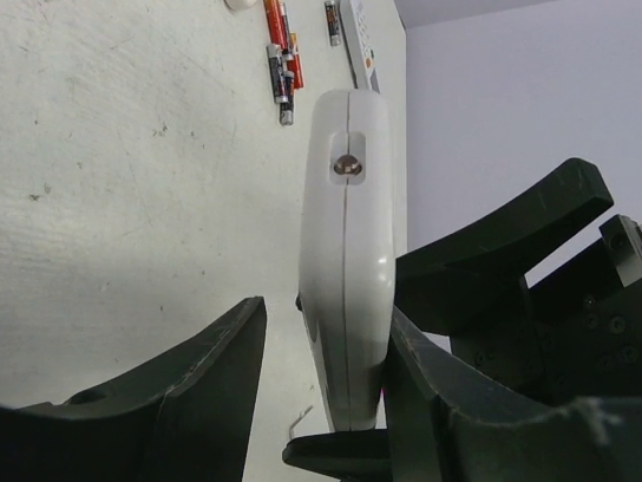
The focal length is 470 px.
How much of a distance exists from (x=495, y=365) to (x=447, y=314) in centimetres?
2.9

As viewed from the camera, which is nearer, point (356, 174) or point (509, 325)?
point (356, 174)

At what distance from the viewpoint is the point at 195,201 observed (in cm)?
26.9

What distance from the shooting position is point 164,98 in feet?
0.816

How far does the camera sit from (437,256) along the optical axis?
0.579ft

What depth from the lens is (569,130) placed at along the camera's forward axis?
30.69 inches

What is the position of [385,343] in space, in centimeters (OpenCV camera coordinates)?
(1.5, 2.4, 11.0)

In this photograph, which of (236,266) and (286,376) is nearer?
(236,266)

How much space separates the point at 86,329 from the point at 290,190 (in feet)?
0.719

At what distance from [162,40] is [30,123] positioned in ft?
0.316

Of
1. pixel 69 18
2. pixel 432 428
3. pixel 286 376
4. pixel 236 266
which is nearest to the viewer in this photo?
pixel 432 428

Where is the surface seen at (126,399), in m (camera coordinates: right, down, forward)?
(-0.029, 0.024, 0.070)

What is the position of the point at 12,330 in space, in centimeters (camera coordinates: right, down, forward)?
(-11.1, 3.2, 16.7)

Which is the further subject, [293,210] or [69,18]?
[293,210]

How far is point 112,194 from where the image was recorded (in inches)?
8.36

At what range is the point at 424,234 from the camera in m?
0.849

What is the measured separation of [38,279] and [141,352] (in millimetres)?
64

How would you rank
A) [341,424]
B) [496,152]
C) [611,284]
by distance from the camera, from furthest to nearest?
[496,152]
[611,284]
[341,424]

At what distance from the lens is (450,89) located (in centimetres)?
87.2

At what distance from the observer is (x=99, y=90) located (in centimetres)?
20.8

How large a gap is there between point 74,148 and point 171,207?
2.45 inches

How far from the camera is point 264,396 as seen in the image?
0.332 metres

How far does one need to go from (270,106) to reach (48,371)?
24.7cm
